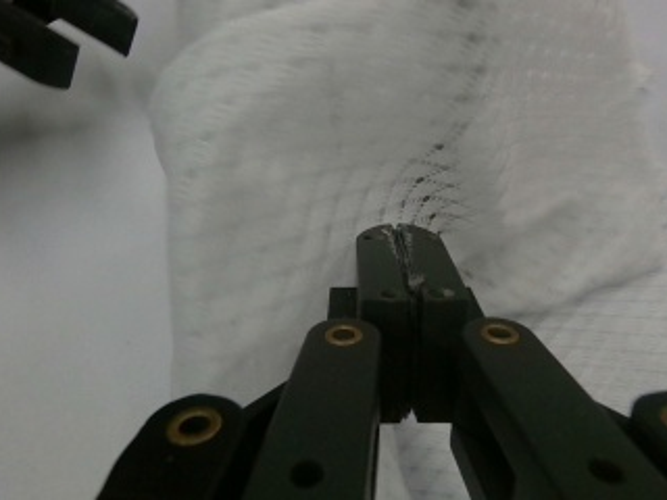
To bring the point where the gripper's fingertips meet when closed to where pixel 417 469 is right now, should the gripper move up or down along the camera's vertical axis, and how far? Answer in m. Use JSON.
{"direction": "down", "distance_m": 0.059}

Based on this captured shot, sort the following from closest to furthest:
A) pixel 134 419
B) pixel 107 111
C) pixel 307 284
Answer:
pixel 307 284 < pixel 134 419 < pixel 107 111

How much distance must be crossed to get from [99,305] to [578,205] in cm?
19.6

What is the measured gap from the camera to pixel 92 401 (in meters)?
0.179

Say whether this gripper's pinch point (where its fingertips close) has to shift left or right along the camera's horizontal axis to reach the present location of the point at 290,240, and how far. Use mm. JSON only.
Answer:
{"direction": "left", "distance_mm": 29}

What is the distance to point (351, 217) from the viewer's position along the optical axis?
0.412 feet

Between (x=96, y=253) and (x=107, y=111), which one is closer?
(x=96, y=253)

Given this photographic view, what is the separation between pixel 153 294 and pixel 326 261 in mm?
106

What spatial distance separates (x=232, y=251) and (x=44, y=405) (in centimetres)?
11.7

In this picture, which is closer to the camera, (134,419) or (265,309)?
(265,309)

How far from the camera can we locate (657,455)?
0.052 meters

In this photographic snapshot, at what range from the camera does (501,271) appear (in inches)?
5.52

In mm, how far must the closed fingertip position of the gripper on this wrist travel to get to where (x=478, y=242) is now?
44

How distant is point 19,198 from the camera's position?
10.41 inches

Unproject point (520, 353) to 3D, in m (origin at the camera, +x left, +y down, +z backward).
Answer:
(-0.028, 0.016, -0.067)

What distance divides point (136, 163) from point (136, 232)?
5.0 cm

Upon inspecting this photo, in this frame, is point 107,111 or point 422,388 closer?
point 422,388

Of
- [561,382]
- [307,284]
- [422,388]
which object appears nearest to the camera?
[561,382]

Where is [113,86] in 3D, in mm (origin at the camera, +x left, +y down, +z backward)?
(142, -106, -304)

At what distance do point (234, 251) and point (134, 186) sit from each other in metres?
0.137

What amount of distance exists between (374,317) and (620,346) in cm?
9.9

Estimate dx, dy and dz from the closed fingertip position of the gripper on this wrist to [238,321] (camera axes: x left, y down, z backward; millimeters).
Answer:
(44, 14, -17)

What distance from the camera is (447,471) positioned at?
0.430 feet

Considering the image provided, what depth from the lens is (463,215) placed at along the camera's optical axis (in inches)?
5.52

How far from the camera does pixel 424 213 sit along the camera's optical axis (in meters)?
0.136

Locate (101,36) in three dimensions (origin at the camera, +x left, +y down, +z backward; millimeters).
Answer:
(120, -111, -243)

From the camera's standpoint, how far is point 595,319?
14.4 centimetres
